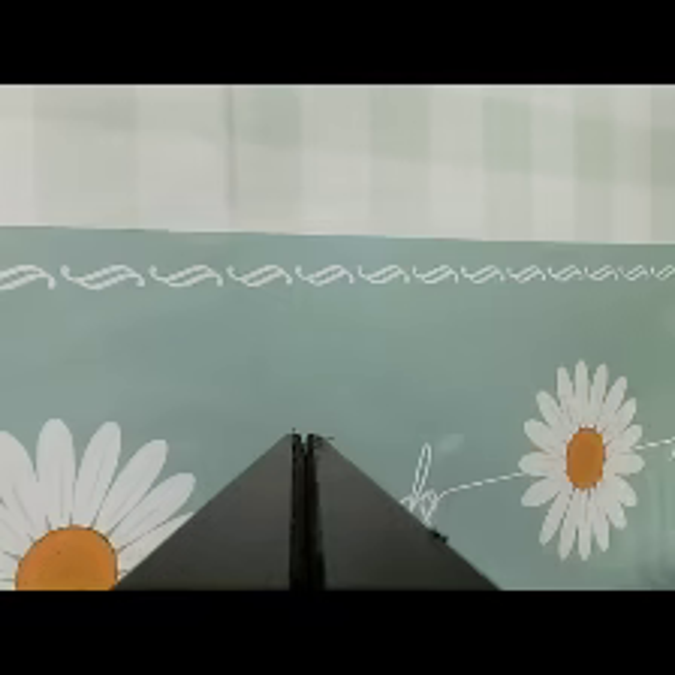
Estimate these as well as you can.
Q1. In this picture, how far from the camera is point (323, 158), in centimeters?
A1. 33.9 centimeters.

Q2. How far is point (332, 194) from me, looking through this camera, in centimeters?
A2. 34.2 centimeters.

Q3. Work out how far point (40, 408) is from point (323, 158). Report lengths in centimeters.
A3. 16.9 centimeters.

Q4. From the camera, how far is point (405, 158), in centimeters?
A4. 36.5 centimeters.

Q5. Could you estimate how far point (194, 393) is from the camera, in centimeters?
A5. 30.8 centimeters.

